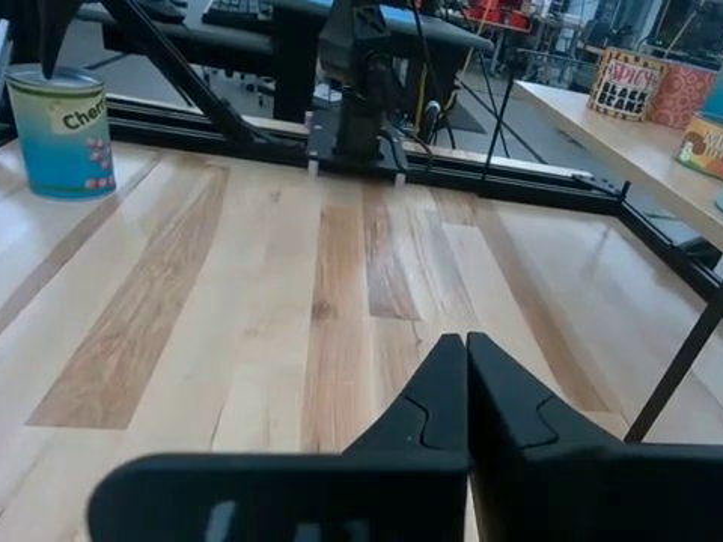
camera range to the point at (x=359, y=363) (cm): 32.7
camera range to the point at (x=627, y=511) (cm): 3.6
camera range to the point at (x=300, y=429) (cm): 27.5
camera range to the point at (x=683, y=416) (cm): 32.1
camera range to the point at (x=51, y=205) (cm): 44.5
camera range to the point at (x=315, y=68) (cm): 93.4
